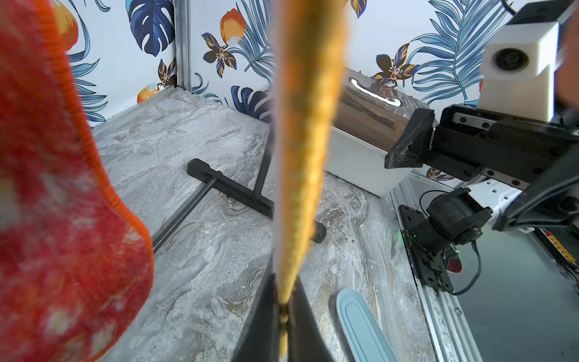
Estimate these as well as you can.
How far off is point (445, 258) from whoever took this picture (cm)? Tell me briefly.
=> About 46.1 cm from the camera.
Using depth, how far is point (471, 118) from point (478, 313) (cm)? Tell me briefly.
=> ~40.9 cm
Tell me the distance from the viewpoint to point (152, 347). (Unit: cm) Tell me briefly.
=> I'd say 24.1 cm.
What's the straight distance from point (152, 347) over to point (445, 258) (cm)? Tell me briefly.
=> My estimate is 56.9 cm.
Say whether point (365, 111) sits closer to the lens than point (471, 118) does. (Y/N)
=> N
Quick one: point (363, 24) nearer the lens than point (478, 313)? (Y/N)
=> N
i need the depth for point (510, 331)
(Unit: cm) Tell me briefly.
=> Looks like 40.1 cm.
